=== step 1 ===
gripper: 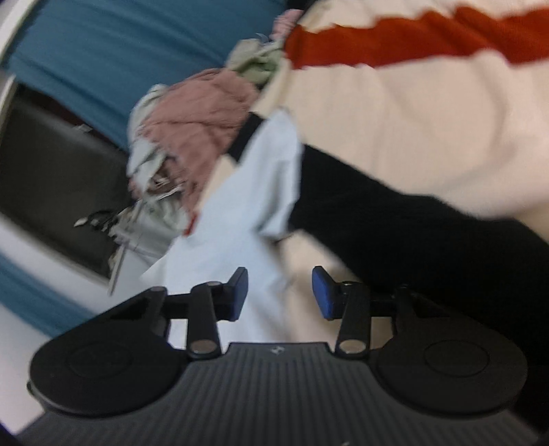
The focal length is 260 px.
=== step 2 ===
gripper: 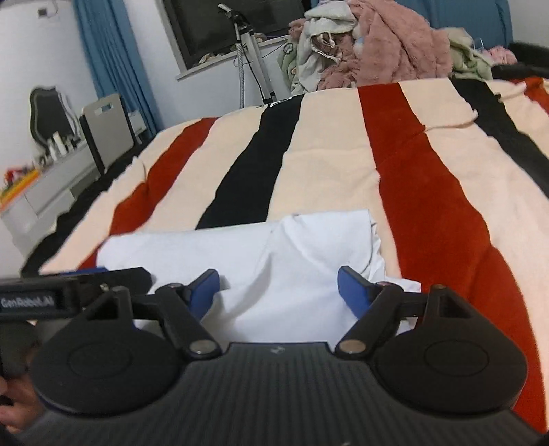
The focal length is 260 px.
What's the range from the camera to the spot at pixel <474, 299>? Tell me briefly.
The depth of the spot at pixel <474, 299> is 11.6 cm.
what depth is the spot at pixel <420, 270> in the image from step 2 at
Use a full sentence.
The range from the camera to the spot at pixel <420, 270> in the image from step 2 is 14.7 cm.
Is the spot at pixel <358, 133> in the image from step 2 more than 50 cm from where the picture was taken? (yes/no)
no
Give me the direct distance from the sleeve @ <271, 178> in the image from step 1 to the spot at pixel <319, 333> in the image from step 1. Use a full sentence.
Measured in 3D, the distance from the sleeve @ <271, 178> in the image from step 1 to the spot at pixel <319, 333> in the image from step 1 is 17.0 cm.
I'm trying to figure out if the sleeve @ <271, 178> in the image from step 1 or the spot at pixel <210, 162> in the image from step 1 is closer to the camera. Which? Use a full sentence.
Of the sleeve @ <271, 178> in the image from step 1 and the spot at pixel <210, 162> in the image from step 1, nearest the camera position is the sleeve @ <271, 178> in the image from step 1.
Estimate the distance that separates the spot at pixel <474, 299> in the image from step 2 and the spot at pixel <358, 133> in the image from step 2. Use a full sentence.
The distance of the spot at pixel <474, 299> in the image from step 2 from the spot at pixel <358, 133> in the image from step 2 is about 26.6 cm.
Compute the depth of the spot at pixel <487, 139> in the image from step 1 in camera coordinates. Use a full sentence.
The spot at pixel <487, 139> in the image from step 1 is at a depth of 8.8 cm.
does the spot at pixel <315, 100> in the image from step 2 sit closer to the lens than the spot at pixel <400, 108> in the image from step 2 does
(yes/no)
no
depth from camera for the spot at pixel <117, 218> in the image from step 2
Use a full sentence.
The spot at pixel <117, 218> in the image from step 2 sits 33.2 cm from the camera.
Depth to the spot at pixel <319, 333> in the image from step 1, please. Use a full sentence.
The distance from the camera to the spot at pixel <319, 333> in the image from step 1 is 14.3 cm.
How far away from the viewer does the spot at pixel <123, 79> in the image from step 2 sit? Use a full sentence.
The spot at pixel <123, 79> in the image from step 2 has a depth from the camera of 142.7 cm.
